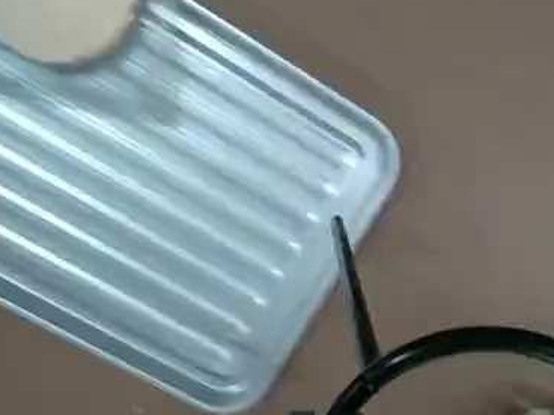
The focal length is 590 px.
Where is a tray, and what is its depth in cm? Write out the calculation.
Position in the image: (139, 200)
Edges: (32, 319), (200, 6)
Apparent size = √((200 - 32)² + (319 - 6)²) = 355 px
True size ≈ 20.0 cm
Depth = focal length · true size / apparent size = 590 · 20.0 / 355 = 33.2 cm
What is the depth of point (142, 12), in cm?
31.3
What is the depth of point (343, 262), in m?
0.290
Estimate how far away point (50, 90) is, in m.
0.317
